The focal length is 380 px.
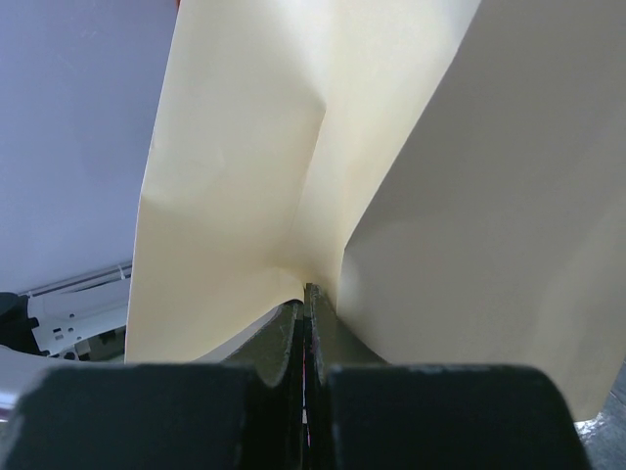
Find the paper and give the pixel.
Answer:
[286,262]

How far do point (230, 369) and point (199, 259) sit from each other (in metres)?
0.111

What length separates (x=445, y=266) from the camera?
108 mm

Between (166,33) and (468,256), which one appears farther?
(166,33)

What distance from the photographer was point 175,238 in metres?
0.138

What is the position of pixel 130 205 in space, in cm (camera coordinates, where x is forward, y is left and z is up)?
(80.5, 38.2, 6.5)

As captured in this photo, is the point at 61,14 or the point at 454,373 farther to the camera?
the point at 61,14

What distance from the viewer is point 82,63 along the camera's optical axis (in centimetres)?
59.8

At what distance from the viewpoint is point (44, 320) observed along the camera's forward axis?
451 millimetres

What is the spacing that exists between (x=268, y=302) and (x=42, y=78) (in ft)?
2.122

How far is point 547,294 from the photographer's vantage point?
0.388ft

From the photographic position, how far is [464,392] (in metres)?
0.032

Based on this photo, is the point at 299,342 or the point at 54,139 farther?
the point at 54,139

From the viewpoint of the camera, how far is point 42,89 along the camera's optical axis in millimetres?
588

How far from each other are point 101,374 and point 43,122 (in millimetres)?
743

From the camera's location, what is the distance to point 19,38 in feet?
1.763

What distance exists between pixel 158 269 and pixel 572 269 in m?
0.137

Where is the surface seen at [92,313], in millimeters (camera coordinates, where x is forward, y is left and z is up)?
(476, 275, -98)
